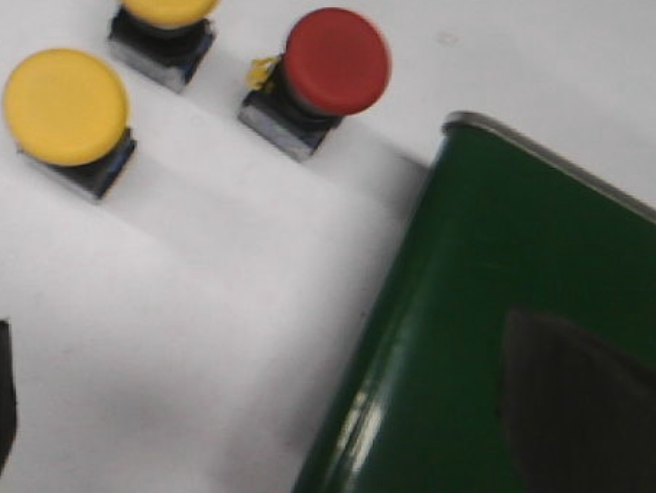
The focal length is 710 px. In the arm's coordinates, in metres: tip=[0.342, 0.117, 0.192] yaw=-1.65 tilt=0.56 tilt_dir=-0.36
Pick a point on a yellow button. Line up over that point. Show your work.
Yellow button: pixel (64, 101)
Where the gripper would land: (165, 359)
Offset right in the image ≈ -0.041 m
Offset up in the image ≈ 0.080 m
Image right, in the arm's axes = (cos(yaw), sin(yaw)) = (cos(-1.65), sin(-1.65)) = (-0.079, -0.997)
Image up, in the arm's axes = (-sin(yaw), cos(yaw)) = (0.997, -0.079)
Move = offset right × image right + offset up × image up = -0.041 × (-0.079, -0.997) + 0.080 × (0.997, -0.079) = (0.083, 0.035) m
New position = tip + move = (0.342, 0.117) + (0.083, 0.035) = (0.425, 0.152) m
Length of the move = √(0.083² + 0.035²) = 0.090 m
Lined up before the move (within 0.02 m)? 0.090 ≥ 0.02, so no
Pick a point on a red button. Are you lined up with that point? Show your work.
Red button: pixel (337, 59)
Where the gripper would land: (165, 359)
Offset right in the image ≈ 0.047 m
Offset up in the image ≈ 0.104 m
Image right, in the arm's axes = (cos(yaw), sin(yaw)) = (cos(-1.65), sin(-1.65)) = (-0.079, -0.997)
Image up, in the arm's axes = (-sin(yaw), cos(yaw)) = (0.997, -0.079)
Move = offset right × image right + offset up × image up = 0.047 × (-0.079, -0.997) + 0.104 × (0.997, -0.079) = (0.100, -0.055) m
New position = tip + move = (0.342, 0.117) + (0.100, -0.055) = (0.442, 0.062) m
Length of the move = √(0.100² + (-0.055)²) = 0.114 m
Lined up (within 0.02 m)? 0.114 ≥ 0.02, so no
